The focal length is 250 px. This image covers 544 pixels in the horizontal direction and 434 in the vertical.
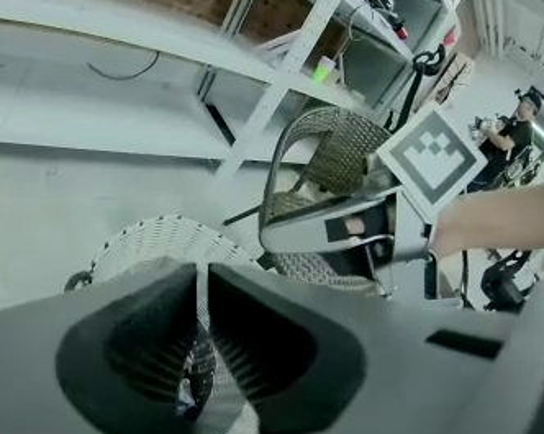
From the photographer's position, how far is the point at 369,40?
4.929 ft

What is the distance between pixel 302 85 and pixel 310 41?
225mm

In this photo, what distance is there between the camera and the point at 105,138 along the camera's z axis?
71.3 cm

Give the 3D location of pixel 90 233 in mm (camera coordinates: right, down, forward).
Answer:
(-576, 87, 684)

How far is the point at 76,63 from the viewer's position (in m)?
0.80

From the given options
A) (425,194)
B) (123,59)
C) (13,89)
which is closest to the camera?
(425,194)

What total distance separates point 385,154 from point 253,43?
4.522 ft

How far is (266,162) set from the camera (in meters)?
1.59

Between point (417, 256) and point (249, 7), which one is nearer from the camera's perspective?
point (417, 256)

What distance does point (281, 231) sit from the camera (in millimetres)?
230

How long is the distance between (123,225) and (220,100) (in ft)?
3.37

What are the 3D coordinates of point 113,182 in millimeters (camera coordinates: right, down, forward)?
(-610, -109, 833)

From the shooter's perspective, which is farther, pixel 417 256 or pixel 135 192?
pixel 135 192

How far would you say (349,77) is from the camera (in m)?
1.72

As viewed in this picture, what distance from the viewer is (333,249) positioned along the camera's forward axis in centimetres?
21.8

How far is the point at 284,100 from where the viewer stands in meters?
1.83

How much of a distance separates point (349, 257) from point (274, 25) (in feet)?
5.25

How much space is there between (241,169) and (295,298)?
136.0 cm

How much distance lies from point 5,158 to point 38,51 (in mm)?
606

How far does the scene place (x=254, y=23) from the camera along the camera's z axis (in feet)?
3.96

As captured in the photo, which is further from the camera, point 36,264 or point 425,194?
point 36,264

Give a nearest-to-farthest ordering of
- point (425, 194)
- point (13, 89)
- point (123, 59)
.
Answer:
point (425, 194) < point (13, 89) < point (123, 59)

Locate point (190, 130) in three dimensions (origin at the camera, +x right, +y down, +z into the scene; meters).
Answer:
(-0.363, -0.392, 1.041)
